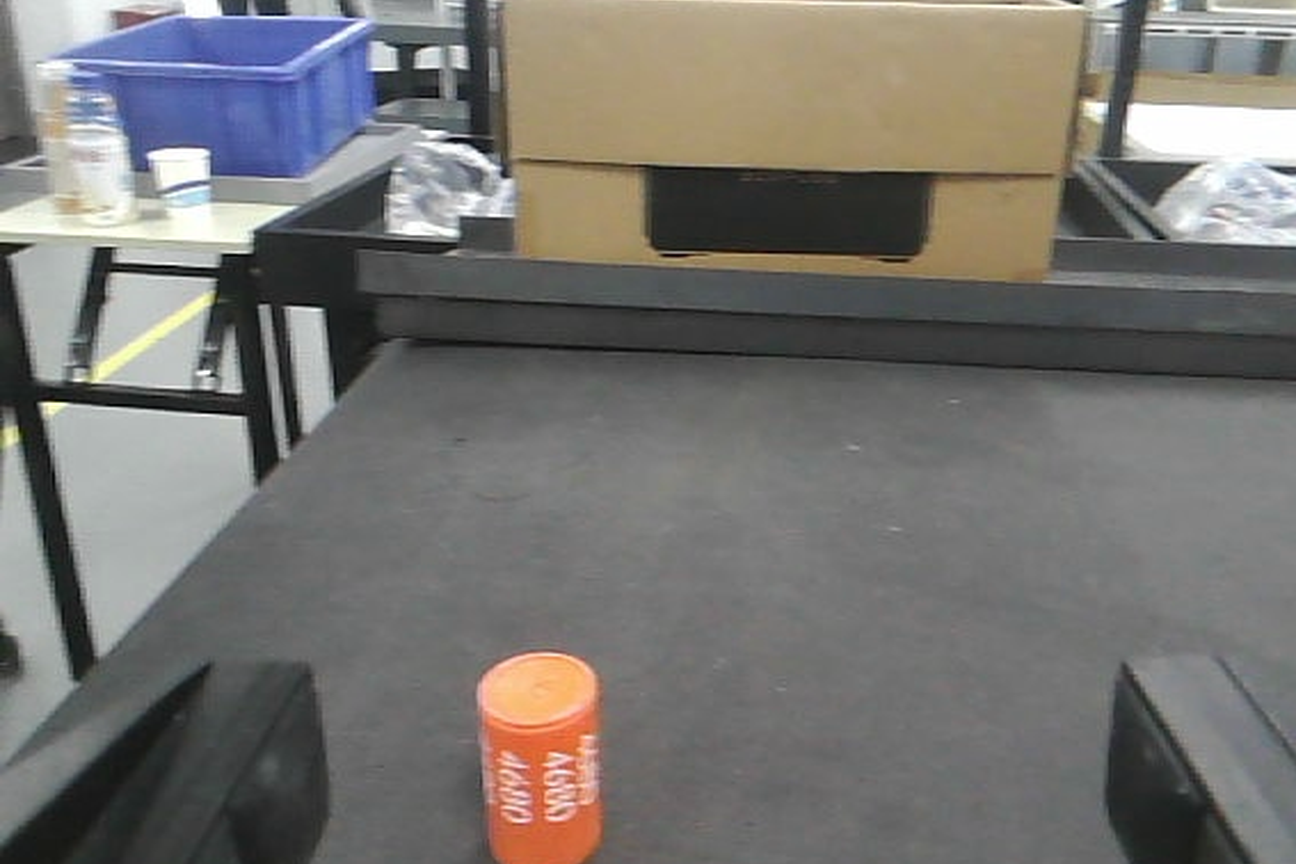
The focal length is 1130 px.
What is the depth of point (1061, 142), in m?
0.925
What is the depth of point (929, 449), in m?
0.831
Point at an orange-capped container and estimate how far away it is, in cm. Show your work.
Location: (536, 696)
Endpoints: (482, 766), (597, 762)
Apparent size = √((597 − 482)² + (766 − 762)²) = 115 px
Physical size ≈ 4.5 cm
Depth = focal length × physical size / apparent size = 1130 × 4.5 / 115 = 44.2 cm
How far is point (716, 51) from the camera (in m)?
0.898
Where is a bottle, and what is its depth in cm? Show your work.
Location: (94, 129)
Endpoints: (83, 72), (114, 225)
Apparent size = √((114 − 83)² + (225 − 72)²) = 156 px
Physical size ≈ 18.7 cm
Depth = focal length × physical size / apparent size = 1130 × 18.7 / 156 = 135.5 cm
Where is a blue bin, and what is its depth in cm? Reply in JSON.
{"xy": [266, 90], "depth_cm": 152.4}
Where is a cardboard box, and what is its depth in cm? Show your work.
Location: (851, 129)
Endpoints: (511, 113), (1070, 136)
Apparent size = √((1070 − 511)² + (136 − 113)²) = 559 px
Physical size ≈ 45.4 cm
Depth = focal length × physical size / apparent size = 1130 × 45.4 / 559 = 91.8 cm
